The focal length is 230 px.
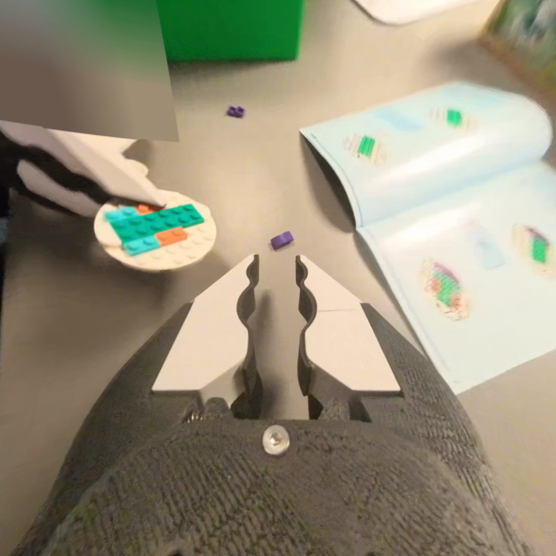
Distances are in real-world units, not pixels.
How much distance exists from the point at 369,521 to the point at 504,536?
0.02m

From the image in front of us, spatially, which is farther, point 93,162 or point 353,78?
point 353,78

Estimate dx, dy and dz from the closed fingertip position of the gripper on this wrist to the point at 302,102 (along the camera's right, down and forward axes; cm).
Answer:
(2.5, -16.4, 8.2)

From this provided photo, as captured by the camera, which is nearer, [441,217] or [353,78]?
[441,217]

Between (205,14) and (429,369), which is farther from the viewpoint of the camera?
(205,14)

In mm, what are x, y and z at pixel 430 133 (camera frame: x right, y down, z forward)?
(123, -116, 188)

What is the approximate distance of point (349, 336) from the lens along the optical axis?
80 millimetres

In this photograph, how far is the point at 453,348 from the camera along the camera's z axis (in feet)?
0.50

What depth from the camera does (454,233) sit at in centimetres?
17.8

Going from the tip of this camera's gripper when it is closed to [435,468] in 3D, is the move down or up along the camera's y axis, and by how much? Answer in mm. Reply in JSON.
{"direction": "down", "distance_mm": 51}

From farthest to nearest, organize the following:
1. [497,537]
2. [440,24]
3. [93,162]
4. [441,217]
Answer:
[440,24] > [441,217] > [93,162] > [497,537]

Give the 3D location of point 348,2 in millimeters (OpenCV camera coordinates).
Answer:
(87, -342, 289)

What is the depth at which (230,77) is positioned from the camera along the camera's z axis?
252 millimetres

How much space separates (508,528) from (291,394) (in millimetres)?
115

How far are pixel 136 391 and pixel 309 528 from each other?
5.1 centimetres

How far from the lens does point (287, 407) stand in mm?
146

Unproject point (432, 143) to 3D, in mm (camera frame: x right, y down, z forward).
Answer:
(121, -106, 184)

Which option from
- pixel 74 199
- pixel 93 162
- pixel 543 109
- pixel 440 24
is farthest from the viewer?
pixel 440 24

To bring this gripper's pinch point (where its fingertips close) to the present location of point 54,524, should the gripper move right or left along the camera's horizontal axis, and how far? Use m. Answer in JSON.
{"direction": "left", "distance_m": 0.040}

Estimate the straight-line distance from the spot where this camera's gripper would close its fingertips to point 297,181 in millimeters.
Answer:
88

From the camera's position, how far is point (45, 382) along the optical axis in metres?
0.16

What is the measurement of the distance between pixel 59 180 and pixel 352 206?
19.5cm

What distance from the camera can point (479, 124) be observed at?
186 millimetres

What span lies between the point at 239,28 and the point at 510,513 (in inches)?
16.47

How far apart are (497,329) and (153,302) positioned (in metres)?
0.24

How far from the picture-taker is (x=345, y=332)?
82mm

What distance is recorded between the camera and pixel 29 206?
20.4 cm
